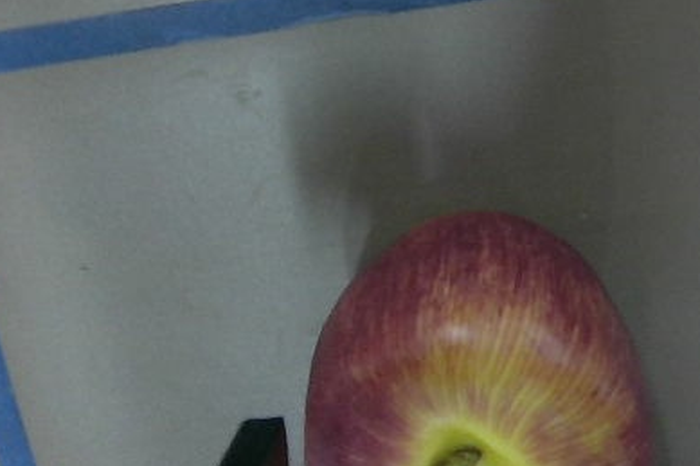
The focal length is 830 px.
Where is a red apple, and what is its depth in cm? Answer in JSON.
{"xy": [477, 416], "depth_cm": 16.1}
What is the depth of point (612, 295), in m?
0.221
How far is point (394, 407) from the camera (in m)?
0.160
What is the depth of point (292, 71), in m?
0.205
